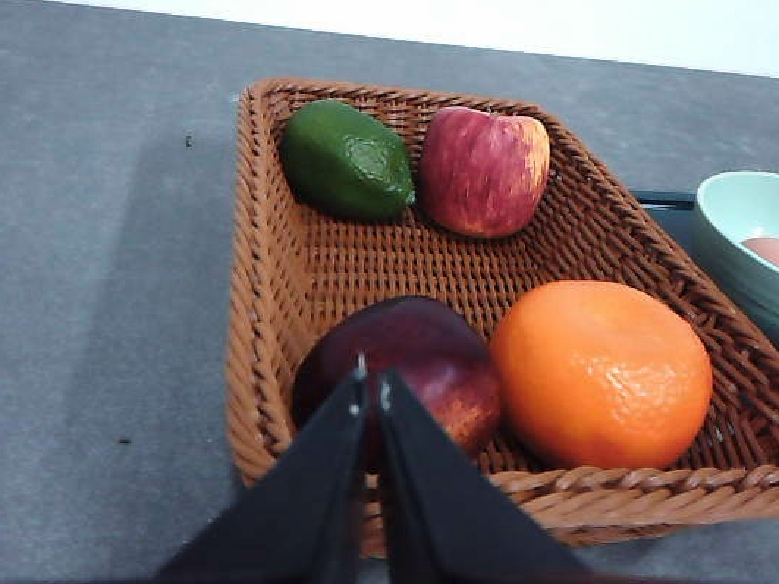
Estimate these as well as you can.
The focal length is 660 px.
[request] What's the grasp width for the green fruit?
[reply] It's about 0.079 meters across.
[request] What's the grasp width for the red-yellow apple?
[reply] It's about 0.069 meters across.
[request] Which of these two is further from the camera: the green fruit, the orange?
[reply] The green fruit, I'd say.
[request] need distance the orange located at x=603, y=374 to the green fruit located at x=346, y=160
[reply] It comes to 0.179 meters.
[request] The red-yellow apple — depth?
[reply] Roughly 0.339 meters.
